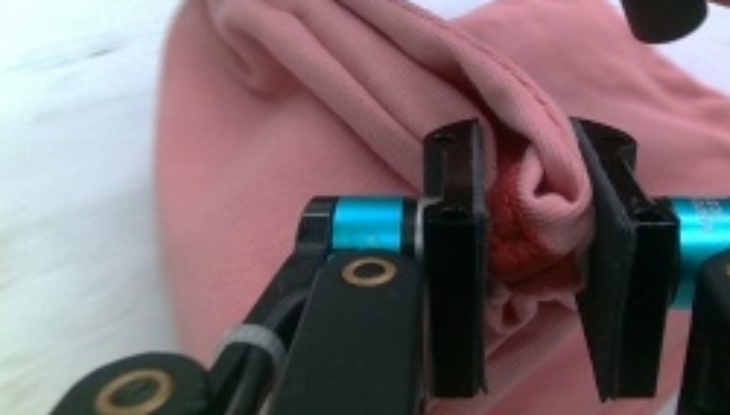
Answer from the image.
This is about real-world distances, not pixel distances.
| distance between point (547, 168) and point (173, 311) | 123 mm |
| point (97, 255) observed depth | 196 mm |
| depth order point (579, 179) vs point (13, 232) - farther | Point (13, 232) |
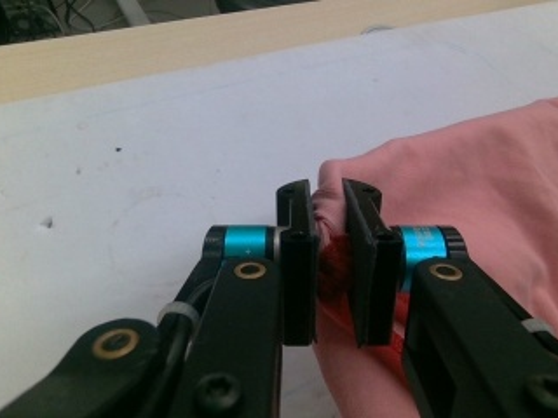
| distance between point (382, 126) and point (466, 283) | 188 mm |
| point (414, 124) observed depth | 244 mm |
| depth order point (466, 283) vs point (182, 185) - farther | Point (182, 185) |
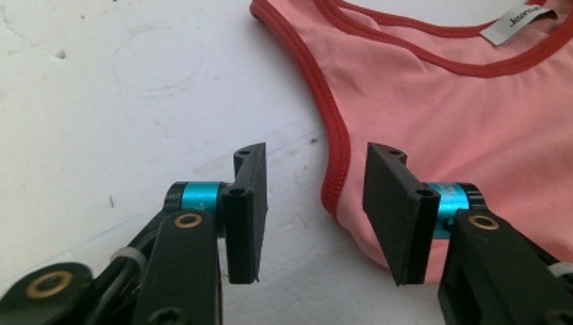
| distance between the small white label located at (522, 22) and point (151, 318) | 252 mm |
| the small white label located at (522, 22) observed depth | 197 mm |
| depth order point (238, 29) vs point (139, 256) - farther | Point (238, 29) |
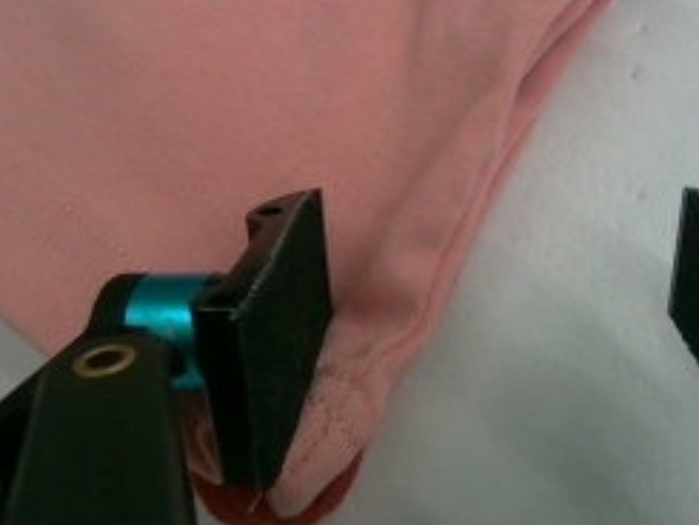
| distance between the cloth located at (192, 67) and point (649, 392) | 118 mm |
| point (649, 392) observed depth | 107 mm |
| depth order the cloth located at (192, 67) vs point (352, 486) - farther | The cloth located at (192, 67) |
